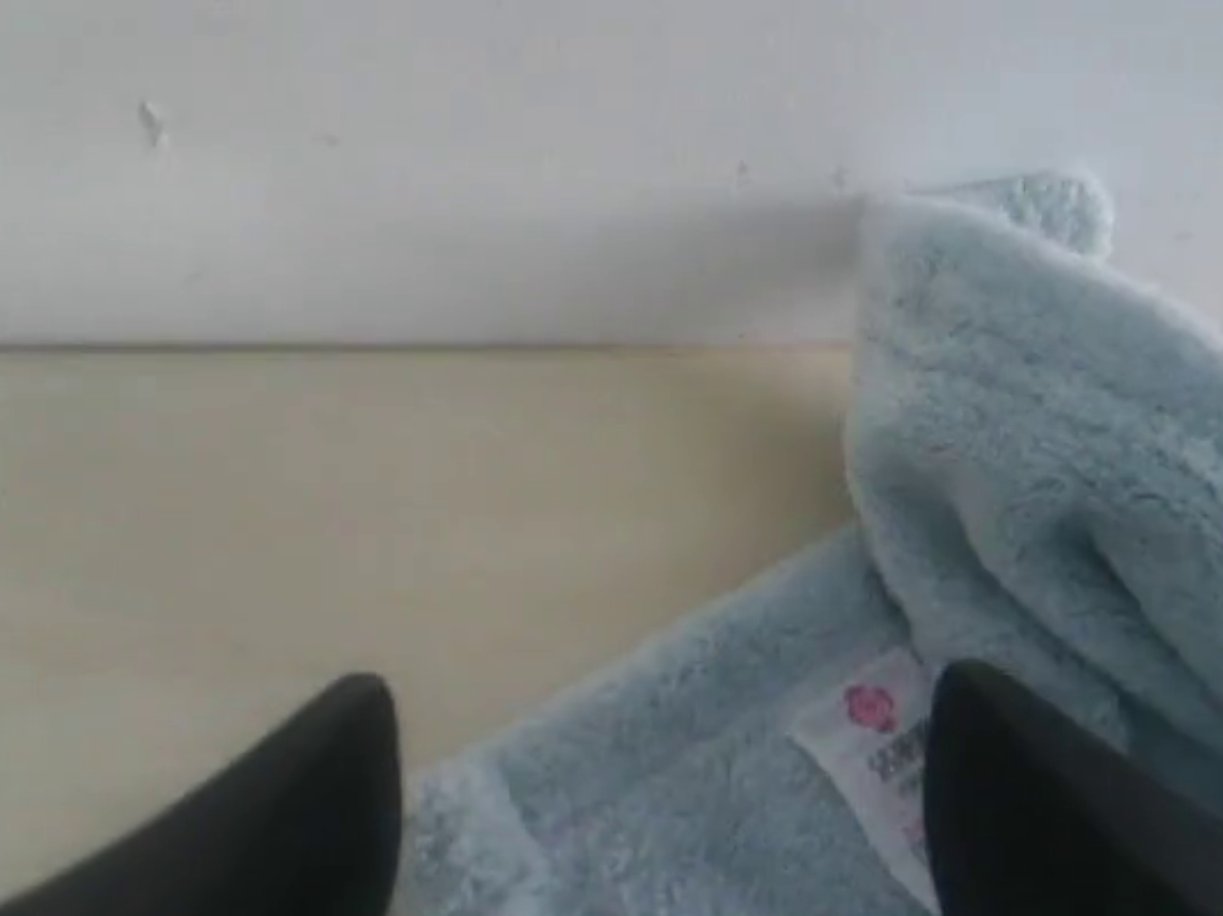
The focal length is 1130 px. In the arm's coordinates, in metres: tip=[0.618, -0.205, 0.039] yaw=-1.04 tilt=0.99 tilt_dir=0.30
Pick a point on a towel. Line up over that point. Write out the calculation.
Towel: pixel (666, 896)
Going straight down, the gripper lands at: (565, 909)
Offset right in the image ≈ 0.014 m
Offset up in the image ≈ 0.002 m
Image right, in the arm's axes = (cos(yaw), sin(yaw)) = (cos(-1.04), sin(-1.04)) = (0.506, -0.862)
Image up, in the arm's axes = (-sin(yaw), cos(yaw)) = (0.862, 0.506)
Move = offset right * image right + offset up * image up = 0.014 * (0.506, -0.862) + 0.002 * (0.862, 0.506) = (0.009, -0.011) m
Target = tip + move = (0.618, -0.205) + (0.009, -0.011) = (0.627, -0.216) m
Length of the move = sqrt(0.009^2 + (-0.011)^2) = 0.014 m
Lined up before the move (within 0.02 m)? 0.014 < 0.02, so yes
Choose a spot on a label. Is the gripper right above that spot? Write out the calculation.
Label: pixel (866, 724)
Going straight down, the gripper lands at: (565, 909)
Offset right in the image ≈ 0.046 m
Offset up in the image ≈ 0.030 m
Image right, in the arm's axes = (cos(yaw), sin(yaw)) = (cos(-1.04), sin(-1.04)) = (0.506, -0.862)
Image up, in the arm's axes = (-sin(yaw), cos(yaw)) = (0.862, 0.506)
Move = offset right * image right + offset up * image up = 0.046 * (0.506, -0.862) + 0.030 * (0.862, 0.506) = (0.049, -0.024) m
Target = tip + move = (0.618, -0.205) + (0.049, -0.024) = (0.667, -0.229) m
Length of the move = sqrt(0.049^2 + (-0.024)^2) = 0.055 m
Lined up (within 0.02 m)? 0.055 >= 0.02, so no
